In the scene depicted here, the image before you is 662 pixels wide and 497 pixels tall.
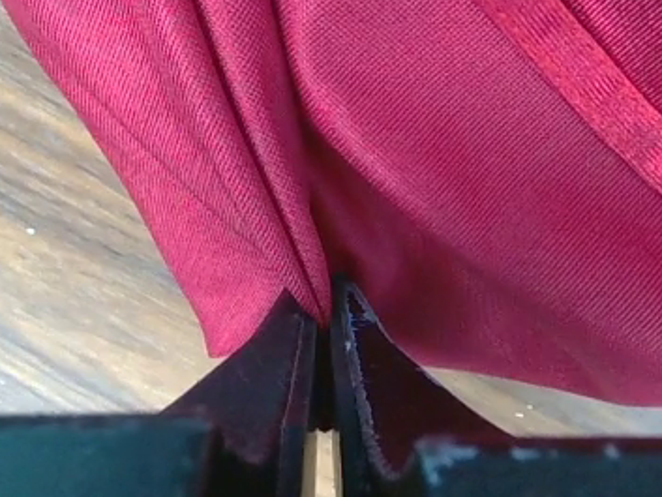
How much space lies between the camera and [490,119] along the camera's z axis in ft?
0.361

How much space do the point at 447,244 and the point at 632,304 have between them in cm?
3.1

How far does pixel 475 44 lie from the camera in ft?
0.342

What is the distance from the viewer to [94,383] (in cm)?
20.4

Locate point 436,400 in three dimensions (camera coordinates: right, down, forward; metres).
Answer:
(0.012, 0.018, 0.088)

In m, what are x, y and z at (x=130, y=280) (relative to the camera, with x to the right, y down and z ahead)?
(-0.046, 0.007, 0.170)

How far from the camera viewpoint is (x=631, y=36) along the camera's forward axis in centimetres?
9.8

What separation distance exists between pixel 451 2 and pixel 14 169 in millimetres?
102

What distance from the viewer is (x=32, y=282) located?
0.594 feet

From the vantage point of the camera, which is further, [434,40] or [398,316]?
[398,316]

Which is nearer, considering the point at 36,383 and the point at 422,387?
the point at 422,387

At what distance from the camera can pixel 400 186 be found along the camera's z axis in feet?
0.393

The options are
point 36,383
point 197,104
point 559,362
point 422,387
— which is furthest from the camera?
point 36,383

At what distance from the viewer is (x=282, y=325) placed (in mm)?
116

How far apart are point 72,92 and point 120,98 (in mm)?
12

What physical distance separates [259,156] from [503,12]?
0.043 m

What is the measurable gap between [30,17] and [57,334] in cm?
9.8

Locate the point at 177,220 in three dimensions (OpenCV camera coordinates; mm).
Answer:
(-30, -6, 142)

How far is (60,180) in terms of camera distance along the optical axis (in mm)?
155

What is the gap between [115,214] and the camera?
0.157 m

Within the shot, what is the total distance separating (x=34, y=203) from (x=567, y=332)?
0.114 metres

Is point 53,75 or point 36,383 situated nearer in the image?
point 53,75

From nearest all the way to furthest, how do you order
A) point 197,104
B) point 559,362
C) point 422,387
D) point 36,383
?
point 422,387 < point 197,104 < point 559,362 < point 36,383
